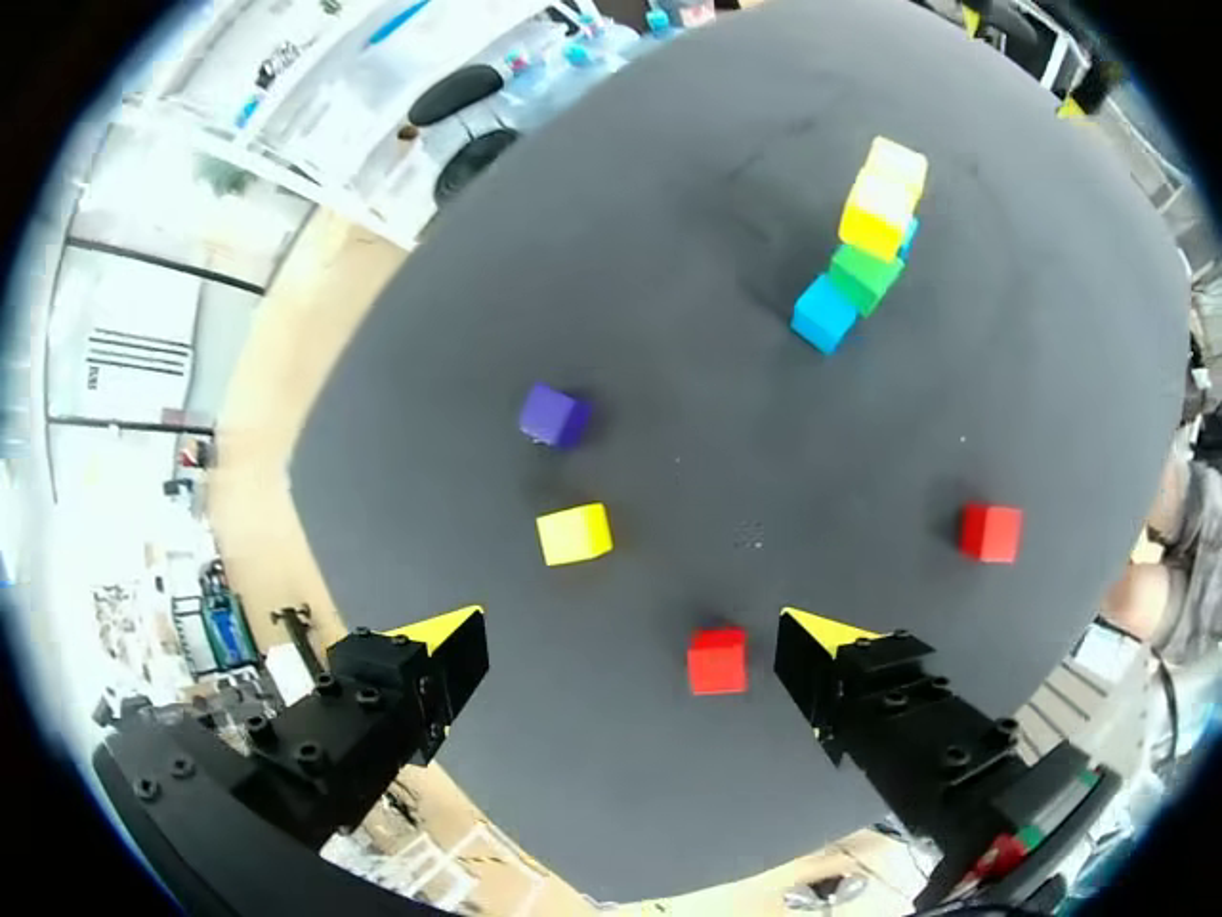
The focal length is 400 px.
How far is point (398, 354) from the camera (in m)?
0.323
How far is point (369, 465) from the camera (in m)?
0.331
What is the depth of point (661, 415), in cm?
24.7
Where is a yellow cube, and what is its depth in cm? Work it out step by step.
Location: (575, 533)
Edges: (541, 542), (610, 528)
Span in the image = √((610 - 541)² + (542 - 528)²) = 70 px
Physical span ≈ 4.3 cm
Depth = focal length · physical span / span in the image = 400 · 4.3 / 70 = 24.6 cm
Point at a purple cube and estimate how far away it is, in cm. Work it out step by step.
Location: (550, 413)
Edges: (543, 444), (563, 392)
Span in the image = √((563 - 543)² + (444 - 392)²) = 56 px
Physical span ≈ 3.3 cm
Depth = focal length · physical span / span in the image = 400 · 3.3 / 56 = 23.6 cm
